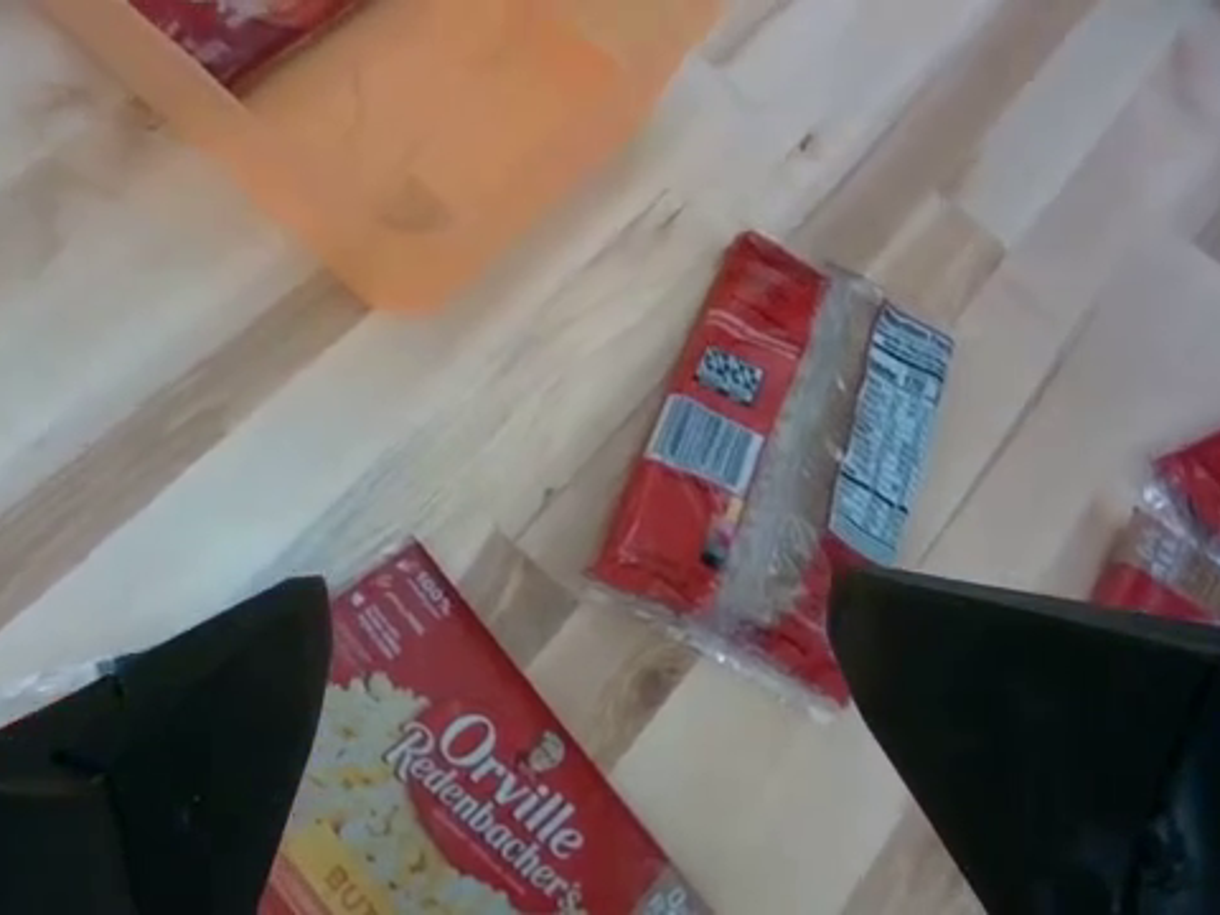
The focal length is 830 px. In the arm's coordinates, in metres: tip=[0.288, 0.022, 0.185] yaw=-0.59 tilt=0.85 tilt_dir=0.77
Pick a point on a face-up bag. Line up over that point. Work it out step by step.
Face-up bag: pixel (448, 773)
Spot straight below the gripper: (406, 770)
Gap right in the picture ≈ 0.014 m
Gap up in the picture ≈ -0.001 m
Picture right, in the arm's axes = (cos(yaw), sin(yaw)) = (cos(-0.59), sin(-0.59)) = (0.831, -0.556)
Picture up, in the arm's axes = (-sin(yaw), cos(yaw)) = (0.556, 0.831)
Move = gap right · picture right + gap up · picture up = 0.014 · (0.831, -0.556) + (-0.001) · (0.556, 0.831) = (0.011, -0.009) m
New position = tip + move = (0.288, 0.022) + (0.011, -0.009) = (0.299, 0.013) m
Length of the move = √(0.011² + (-0.009)²) = 0.014 m
Lined up already (within 0.02 m)? 0.014 < 0.02, so yes
